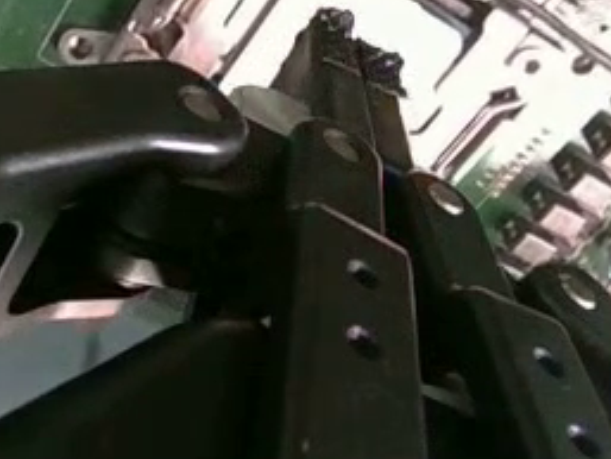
What is the depth value of the surface at (502, 93)? Answer: ~20.6 cm
Which one's nearer, the surface at (236, 403) or the surface at (189, 265)? Answer: the surface at (236, 403)
Compare the surface at (531, 250) with the surface at (583, 429): which one is closer to the camera? Answer: the surface at (583, 429)
Find the real distance, not the image one, between the surface at (426, 296) and the surface at (74, 196). Answer: ~4.0 cm
If I drew a straight line from the surface at (583, 429) to the surface at (502, 93), how long would it be? Answer: ~12.9 cm
Estimate how far from the lens the surface at (74, 196) is. Answer: ~10.0 cm
